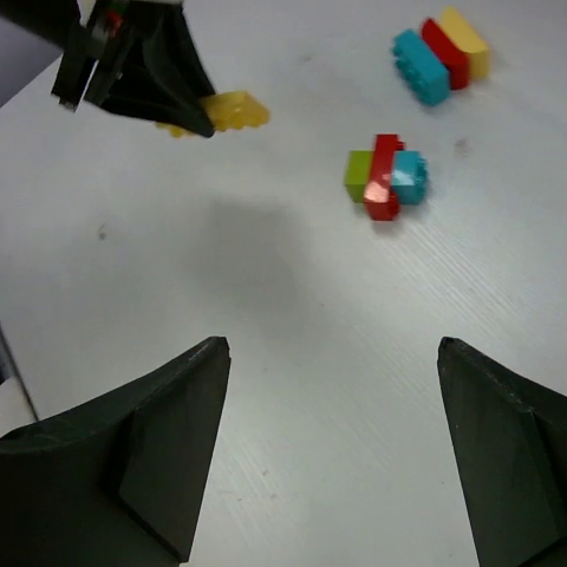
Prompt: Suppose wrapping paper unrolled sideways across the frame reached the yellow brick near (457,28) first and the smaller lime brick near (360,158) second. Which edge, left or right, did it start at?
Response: right

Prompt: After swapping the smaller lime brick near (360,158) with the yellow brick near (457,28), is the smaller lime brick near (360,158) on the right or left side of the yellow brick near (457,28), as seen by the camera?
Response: right

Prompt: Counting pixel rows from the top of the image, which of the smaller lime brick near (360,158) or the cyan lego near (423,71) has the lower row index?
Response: the cyan lego

